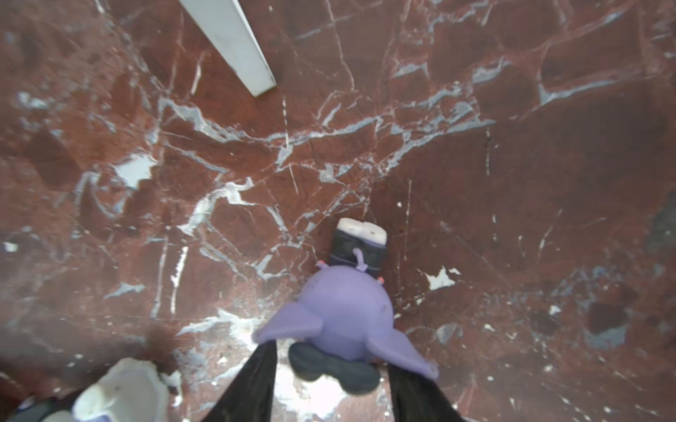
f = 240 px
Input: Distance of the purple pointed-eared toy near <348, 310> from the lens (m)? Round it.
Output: 0.08 metres.
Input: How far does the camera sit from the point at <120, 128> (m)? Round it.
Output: 0.12 metres.
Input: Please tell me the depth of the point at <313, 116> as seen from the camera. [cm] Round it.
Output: 11 centimetres.
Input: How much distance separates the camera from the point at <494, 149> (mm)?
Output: 109 millimetres.
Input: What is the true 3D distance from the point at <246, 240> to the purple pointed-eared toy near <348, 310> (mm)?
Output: 63 millimetres.
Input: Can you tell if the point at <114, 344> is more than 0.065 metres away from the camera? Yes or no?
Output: Yes.
